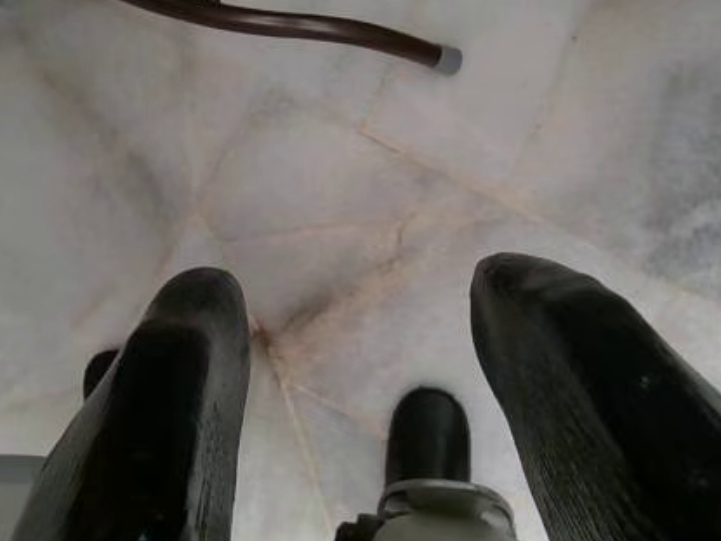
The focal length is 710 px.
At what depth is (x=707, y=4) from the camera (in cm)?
66.3

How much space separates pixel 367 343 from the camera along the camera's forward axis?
26.15 inches

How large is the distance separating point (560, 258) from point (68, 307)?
483 millimetres

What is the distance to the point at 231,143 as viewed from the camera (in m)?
0.695

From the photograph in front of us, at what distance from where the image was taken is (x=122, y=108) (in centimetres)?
71.1

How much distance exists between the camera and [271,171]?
0.688 metres

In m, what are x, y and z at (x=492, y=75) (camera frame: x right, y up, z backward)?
(0.125, 0.186, -0.674)

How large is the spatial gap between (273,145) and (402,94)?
0.136m

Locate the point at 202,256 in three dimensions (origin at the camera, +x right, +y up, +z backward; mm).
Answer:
(-158, 13, -689)

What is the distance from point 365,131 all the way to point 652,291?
0.968ft

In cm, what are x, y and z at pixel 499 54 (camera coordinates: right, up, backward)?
(13.3, 20.7, -67.6)

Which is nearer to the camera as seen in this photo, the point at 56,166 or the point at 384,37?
the point at 384,37

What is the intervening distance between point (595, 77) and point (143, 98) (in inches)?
17.67

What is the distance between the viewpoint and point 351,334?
0.667m

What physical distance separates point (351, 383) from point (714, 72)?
436mm

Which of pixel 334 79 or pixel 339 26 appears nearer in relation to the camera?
pixel 339 26

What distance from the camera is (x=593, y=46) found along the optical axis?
2.194 feet

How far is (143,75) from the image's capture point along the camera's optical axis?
2.337 feet

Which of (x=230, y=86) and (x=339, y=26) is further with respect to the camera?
(x=230, y=86)

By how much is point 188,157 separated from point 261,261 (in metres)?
0.134

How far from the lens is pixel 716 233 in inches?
25.41
